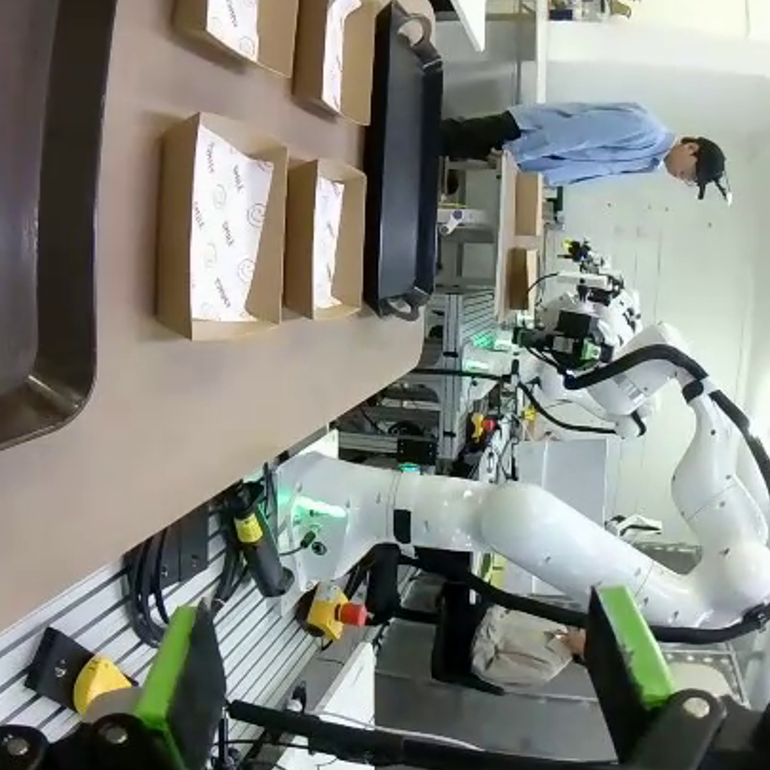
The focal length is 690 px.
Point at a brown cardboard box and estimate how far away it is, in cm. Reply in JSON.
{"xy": [303, 177], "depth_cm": 58.1}
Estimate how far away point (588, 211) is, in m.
4.837
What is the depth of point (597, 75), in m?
4.156
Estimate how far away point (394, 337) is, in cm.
99.2
